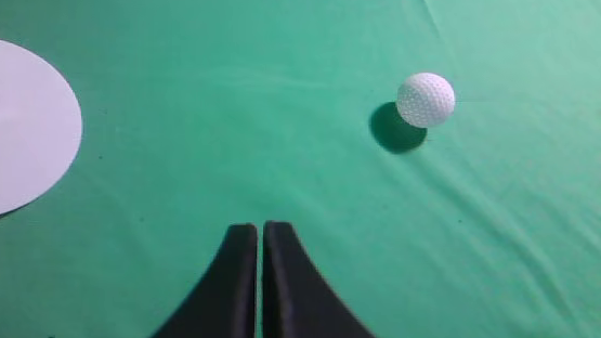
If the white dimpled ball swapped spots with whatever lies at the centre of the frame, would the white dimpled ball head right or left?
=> left
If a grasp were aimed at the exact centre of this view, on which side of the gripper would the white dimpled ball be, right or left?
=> right
